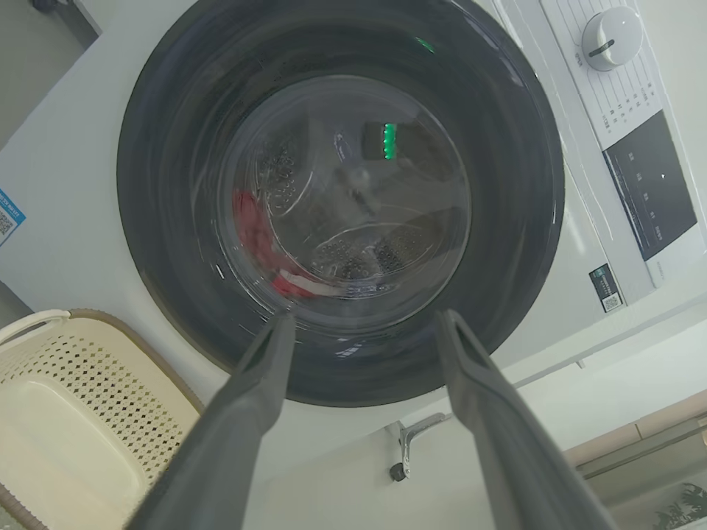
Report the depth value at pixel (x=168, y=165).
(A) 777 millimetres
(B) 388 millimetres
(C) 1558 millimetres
(B) 388 millimetres

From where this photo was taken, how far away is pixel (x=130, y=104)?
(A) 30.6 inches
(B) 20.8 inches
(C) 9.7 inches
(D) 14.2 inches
(D) 14.2 inches

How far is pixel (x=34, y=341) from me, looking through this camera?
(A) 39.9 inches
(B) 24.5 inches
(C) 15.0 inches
(C) 15.0 inches

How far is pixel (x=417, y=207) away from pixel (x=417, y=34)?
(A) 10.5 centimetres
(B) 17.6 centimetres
(B) 17.6 centimetres

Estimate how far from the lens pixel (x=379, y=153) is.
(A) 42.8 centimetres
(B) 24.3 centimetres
(A) 42.8 centimetres

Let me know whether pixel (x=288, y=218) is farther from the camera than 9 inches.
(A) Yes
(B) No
(A) Yes

